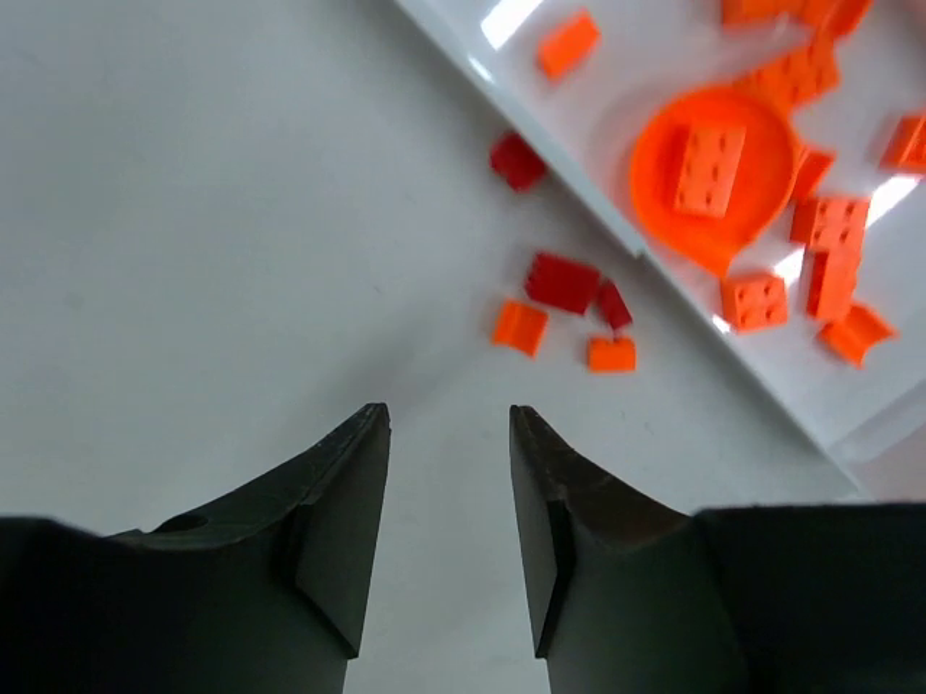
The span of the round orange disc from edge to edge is 4.7 centimeters.
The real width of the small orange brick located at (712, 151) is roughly 1.6 centimeters.
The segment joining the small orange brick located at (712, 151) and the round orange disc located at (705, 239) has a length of 2.6 centimeters.
